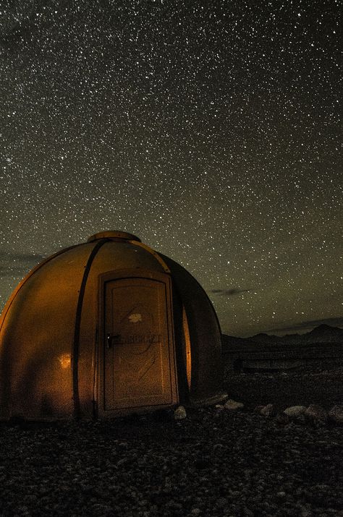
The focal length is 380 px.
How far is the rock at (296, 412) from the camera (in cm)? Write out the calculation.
Endpoints: (283, 412), (305, 410)
True size ≈ 37.3 cm
Size in pixels = √((305 - 283)² + (412 - 410)²) = 22 px
Depth = focal length × true size / size in pixels = 380 × 37.3 / 22 = 644.3 cm
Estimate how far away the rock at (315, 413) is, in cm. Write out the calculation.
Endpoints: (304, 413), (326, 413)
True size ≈ 35.6 cm
Size in pixels = 326 - 304 = 22 px
Depth = focal length × true size / size in pixels = 380 × 35.6 / 22 = 614.9 cm
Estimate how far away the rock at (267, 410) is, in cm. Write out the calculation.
Endpoints: (260, 410), (275, 410)
True size ≈ 27.2 cm
Size in pixels = 275 - 260 = 15 px
Depth = focal length × true size / size in pixels = 380 × 27.2 / 15 = 689.1 cm
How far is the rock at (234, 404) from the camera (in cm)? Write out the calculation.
Endpoints: (225, 401), (242, 408)
True size ≈ 34.8 cm
Size in pixels = √((242 - 225)² + (408 - 401)²) = 18 px
Depth = focal length × true size / size in pixels = 380 × 34.8 / 18 = 734.7 cm
